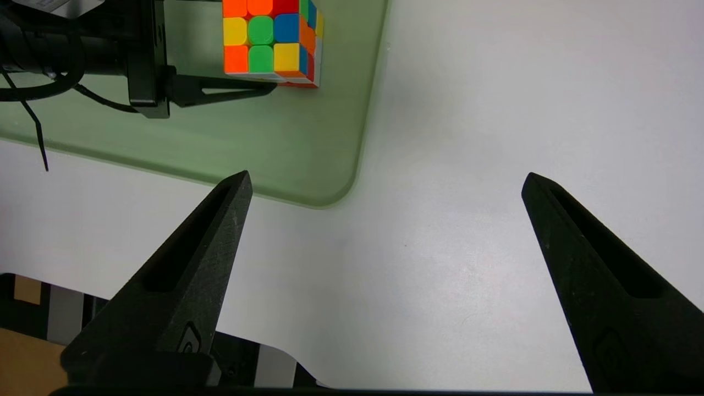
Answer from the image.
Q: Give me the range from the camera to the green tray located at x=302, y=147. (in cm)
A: 30.3 centimeters.
